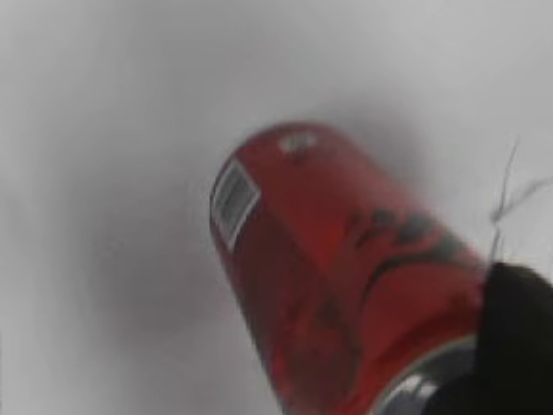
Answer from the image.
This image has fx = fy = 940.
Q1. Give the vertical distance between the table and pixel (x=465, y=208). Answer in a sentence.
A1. Its height is 0.0 centimeters.

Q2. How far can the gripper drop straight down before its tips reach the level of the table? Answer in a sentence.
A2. The drop is 17.3 centimeters.

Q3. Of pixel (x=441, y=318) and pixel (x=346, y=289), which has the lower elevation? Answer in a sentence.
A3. Pixel (x=346, y=289) is lower.

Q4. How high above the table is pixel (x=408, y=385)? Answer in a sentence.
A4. Its height is 13.9 centimeters.

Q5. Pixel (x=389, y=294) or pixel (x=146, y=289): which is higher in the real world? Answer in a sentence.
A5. It's pixel (x=389, y=294).

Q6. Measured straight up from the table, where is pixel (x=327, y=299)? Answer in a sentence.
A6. Its height is 10.3 centimeters.

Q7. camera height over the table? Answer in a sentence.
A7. The camera is at 28.2 centimeters.

